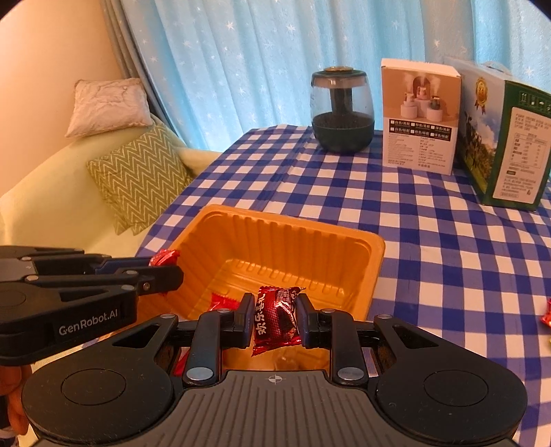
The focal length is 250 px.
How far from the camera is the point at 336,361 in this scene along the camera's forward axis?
0.06 metres

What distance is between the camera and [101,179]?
0.91 metres

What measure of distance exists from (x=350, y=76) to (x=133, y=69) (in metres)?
1.30

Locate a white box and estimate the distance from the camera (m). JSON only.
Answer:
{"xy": [420, 117], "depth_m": 0.332}

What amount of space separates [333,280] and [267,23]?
79.0cm

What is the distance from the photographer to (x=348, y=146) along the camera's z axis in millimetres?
453

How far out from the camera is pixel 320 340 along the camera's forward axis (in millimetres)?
94

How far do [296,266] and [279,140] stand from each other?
1.286 ft

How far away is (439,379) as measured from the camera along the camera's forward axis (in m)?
0.05

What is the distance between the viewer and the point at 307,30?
55.3 centimetres

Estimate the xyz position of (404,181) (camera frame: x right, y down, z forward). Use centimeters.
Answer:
(21.1, -9.2, 37.7)

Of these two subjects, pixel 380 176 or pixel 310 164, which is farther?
pixel 310 164

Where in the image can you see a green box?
(506,138)

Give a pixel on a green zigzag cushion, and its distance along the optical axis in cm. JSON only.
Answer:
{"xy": [138, 175], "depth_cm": 96.3}

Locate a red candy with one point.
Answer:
(224,303)

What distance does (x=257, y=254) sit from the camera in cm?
30.4

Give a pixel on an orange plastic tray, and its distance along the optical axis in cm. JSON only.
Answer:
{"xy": [375, 261], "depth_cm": 21.0}

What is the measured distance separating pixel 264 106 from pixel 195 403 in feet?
3.12

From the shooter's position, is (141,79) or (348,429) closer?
(348,429)

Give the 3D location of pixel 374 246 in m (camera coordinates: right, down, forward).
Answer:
(0.090, 0.008, 0.221)

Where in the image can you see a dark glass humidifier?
(343, 108)

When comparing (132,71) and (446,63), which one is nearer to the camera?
(446,63)

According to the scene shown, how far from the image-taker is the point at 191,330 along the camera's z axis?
0.278 ft
